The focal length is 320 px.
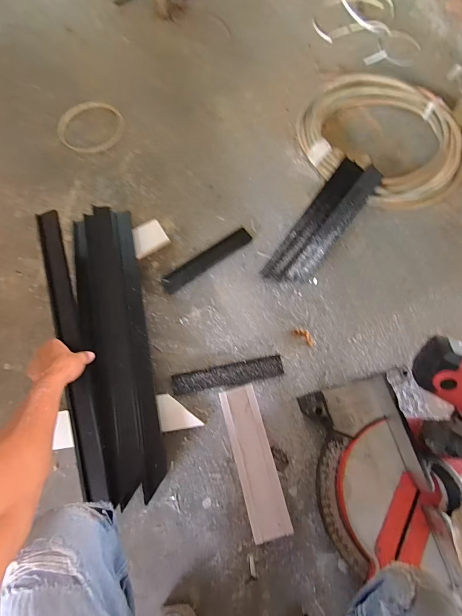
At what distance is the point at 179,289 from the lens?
0.790m

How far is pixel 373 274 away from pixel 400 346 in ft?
0.628

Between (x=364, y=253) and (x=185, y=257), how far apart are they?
18.10 inches

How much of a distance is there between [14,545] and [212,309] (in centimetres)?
54.8

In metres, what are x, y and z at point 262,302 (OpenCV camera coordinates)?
(0.078, -0.014, 0.779)

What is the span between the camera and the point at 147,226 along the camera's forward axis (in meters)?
0.840

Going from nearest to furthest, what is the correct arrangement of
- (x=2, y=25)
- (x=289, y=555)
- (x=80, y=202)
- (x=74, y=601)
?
(x=74, y=601), (x=289, y=555), (x=80, y=202), (x=2, y=25)

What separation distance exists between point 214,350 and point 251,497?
303mm

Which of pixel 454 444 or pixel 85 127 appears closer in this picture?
pixel 454 444

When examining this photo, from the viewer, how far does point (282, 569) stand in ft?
1.939

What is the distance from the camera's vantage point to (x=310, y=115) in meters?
0.921

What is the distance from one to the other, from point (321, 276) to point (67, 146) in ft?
2.712

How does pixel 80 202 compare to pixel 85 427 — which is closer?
pixel 85 427

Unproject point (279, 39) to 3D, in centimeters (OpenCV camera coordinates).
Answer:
(16.2, -89.4, 107.1)

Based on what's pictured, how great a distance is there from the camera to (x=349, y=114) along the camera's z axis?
970 millimetres

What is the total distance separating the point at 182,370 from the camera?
723 millimetres

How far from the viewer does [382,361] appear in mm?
715

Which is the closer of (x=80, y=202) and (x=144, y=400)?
(x=144, y=400)

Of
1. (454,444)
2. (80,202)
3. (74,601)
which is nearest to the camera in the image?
(74,601)

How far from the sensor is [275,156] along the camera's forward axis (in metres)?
0.930

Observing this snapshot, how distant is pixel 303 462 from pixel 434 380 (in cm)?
30.6

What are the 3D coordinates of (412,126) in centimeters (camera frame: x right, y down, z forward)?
(52.5, -52.4, 92.1)

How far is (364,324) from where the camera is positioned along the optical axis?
0.745 m
